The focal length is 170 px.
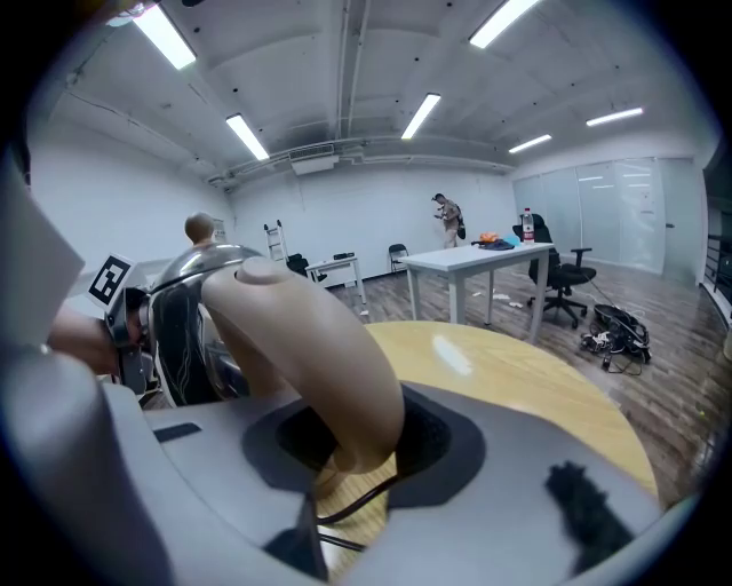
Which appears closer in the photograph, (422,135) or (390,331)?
(390,331)

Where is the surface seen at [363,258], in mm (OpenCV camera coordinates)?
(-122, -825, 4057)

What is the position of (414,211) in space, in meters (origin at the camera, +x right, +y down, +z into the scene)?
(1.152, -2.030, 3.991)

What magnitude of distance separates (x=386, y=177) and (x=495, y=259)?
13.229ft

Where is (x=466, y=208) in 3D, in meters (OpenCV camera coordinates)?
(2.714, -2.329, 4.155)

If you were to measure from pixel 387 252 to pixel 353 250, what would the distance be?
806mm

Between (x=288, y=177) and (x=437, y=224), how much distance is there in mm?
3826

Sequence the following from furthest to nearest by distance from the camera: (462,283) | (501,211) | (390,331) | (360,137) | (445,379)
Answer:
(501,211) > (360,137) > (462,283) > (390,331) > (445,379)

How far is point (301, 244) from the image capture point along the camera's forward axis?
3.765 metres

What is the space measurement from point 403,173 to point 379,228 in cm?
156.3

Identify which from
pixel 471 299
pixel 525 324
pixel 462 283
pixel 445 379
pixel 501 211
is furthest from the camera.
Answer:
pixel 501 211

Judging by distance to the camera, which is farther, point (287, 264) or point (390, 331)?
point (287, 264)

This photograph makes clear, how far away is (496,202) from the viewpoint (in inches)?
166.47

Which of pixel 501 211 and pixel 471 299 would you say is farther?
pixel 501 211

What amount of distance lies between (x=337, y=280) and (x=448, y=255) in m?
3.327

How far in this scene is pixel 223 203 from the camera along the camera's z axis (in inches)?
116.09

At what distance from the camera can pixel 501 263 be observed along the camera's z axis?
67.8cm

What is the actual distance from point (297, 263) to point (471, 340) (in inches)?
149.87

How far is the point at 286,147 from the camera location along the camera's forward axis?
2829 mm

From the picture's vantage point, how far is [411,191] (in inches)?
152.51

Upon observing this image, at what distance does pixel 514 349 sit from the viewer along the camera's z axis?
22.2 centimetres

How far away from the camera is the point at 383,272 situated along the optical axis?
421.3 cm

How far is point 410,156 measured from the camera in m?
3.254
